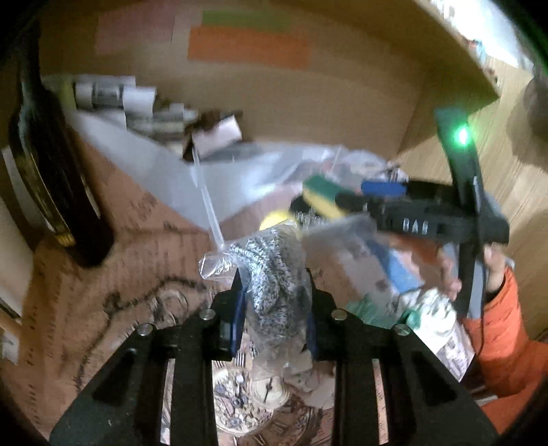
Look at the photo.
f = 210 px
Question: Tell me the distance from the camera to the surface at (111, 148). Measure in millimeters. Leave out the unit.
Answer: 171

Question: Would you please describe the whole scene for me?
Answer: Two black gripper fingers hold a crumpled, shiny, see-through item above a brown surface printed with text and pictures. A dark bottle stands on the left, and various small items are scattered further back. On the right, a person in an orange sleeve holds a black device with a green light.

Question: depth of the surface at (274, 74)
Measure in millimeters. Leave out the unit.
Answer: 305

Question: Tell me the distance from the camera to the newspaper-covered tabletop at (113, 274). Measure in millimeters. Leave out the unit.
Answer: 183

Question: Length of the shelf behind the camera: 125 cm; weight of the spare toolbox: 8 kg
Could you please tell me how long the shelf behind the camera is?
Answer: 125 cm

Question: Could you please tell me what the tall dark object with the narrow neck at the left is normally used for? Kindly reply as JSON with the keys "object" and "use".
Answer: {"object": "bottle", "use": "holding and pouring liquid"}

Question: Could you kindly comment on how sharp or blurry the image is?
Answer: The image is somewhat soft and hazy, with little fine detail.

